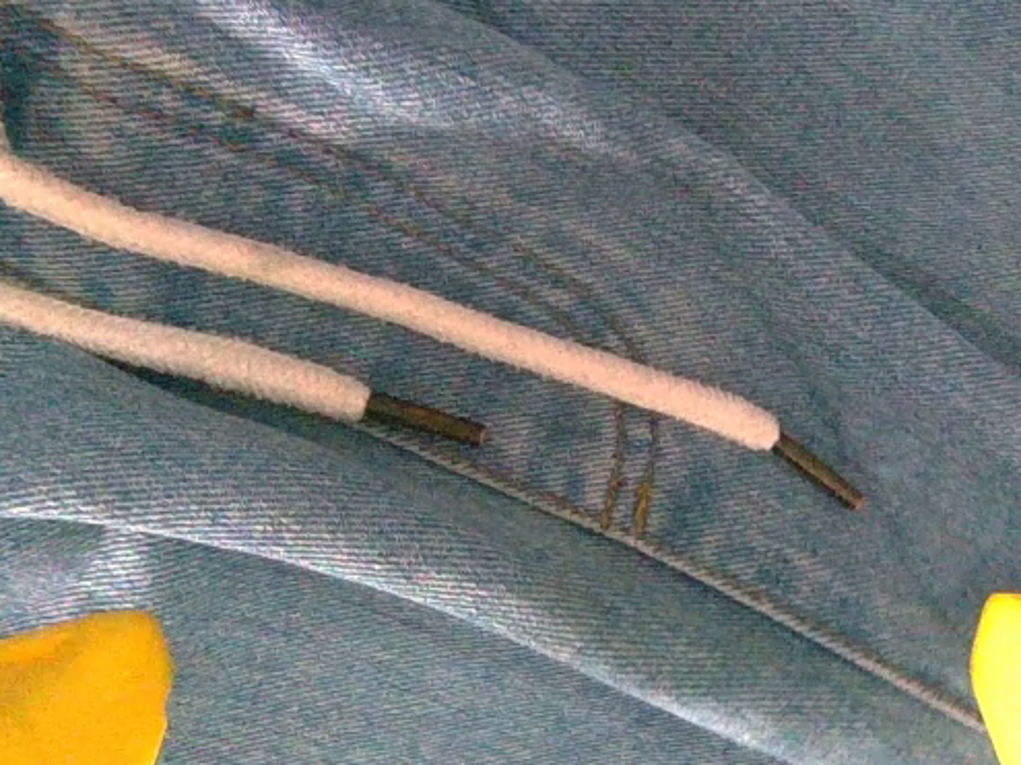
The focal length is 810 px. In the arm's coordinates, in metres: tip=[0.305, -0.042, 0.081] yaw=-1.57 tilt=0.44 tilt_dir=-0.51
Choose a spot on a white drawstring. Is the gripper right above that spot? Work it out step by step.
White drawstring: pixel (298, 271)
Going straight down, the gripper lands at: (498, 521)
Gap right in the picture ≈ -0.033 m
Gap up in the picture ≈ 0.044 m
Picture right, in the arm's axes = (cos(yaw), sin(yaw)) = (cos(-1.57), sin(-1.57)) = (0.001, -1.000)
Picture up, in the arm's axes = (-sin(yaw), cos(yaw)) = (1.000, 0.001)
Move = gap right * picture right + gap up * picture up = -0.033 * (0.001, -1.000) + 0.044 * (1.000, 0.001) = (0.044, 0.033) m
Goal = tip + move = (0.305, -0.042) + (0.044, 0.033) = (0.349, -0.009) m
Length of the move = sqrt(0.044^2 + 0.033^2) = 0.055 m
Lined up (within 0.02 m)? 0.055 >= 0.02, so no
